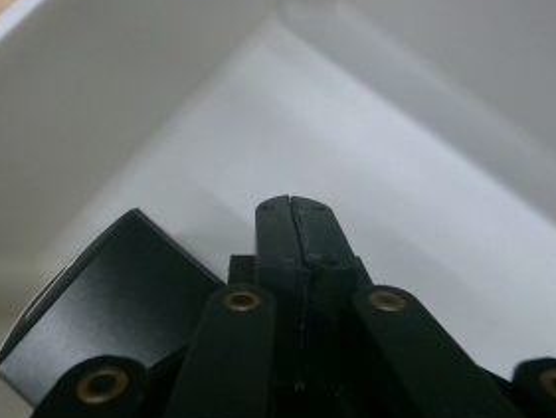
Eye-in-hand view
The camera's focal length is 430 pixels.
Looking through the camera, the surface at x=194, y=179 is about 6.4 inches away.
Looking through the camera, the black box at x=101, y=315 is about 4.1 inches away.
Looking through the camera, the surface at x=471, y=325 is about 6.3 inches away.
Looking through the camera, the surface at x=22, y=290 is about 5.5 inches away.
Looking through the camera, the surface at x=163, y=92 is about 5.9 inches away.
